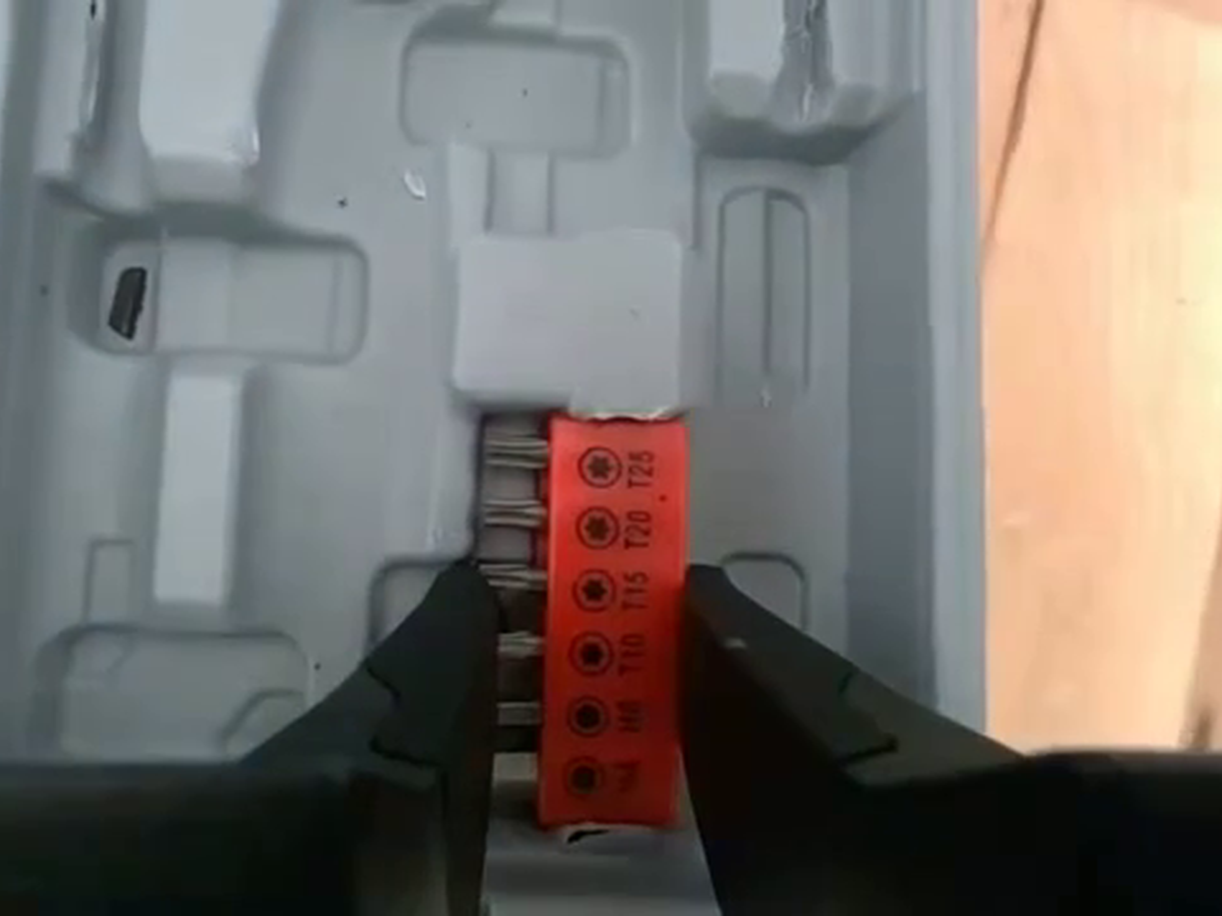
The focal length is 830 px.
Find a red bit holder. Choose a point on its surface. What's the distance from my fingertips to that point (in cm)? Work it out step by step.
Where the fingertips would meet: pixel (590, 610), depth: about 11.0 cm
Red bit holder: pixel (617, 479), depth: about 9.6 cm
Ahead = object depth - fingertip depth = 9.6 - 11.0 = -1.4 cm
Right of the fingertips: about 0.2 cm
Down from the fingertips: about -1.7 cm
Distance = sqrt(ahead^2 + right^2 + down^2) = sqrt((-1.4)^2 + 0.2^2 + (-1.7)^2) = 2.2 cm
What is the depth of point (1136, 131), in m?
0.118
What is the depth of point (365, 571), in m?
0.102
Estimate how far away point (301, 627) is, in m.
0.101
